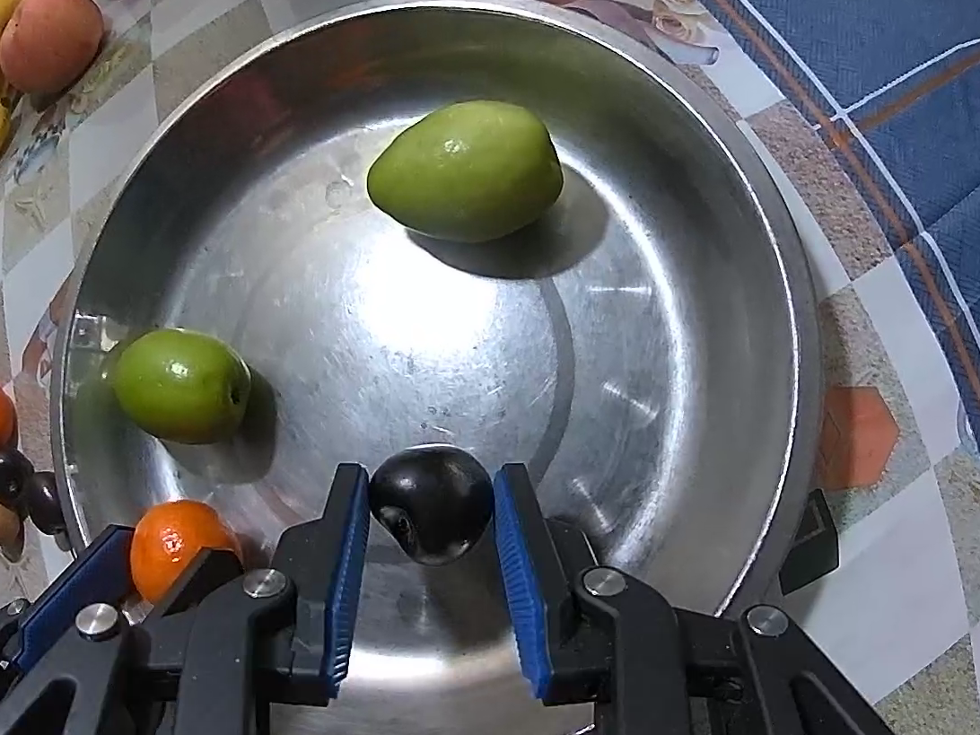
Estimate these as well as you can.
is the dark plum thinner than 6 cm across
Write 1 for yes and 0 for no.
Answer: 1
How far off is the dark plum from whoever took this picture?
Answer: about 11.6 cm
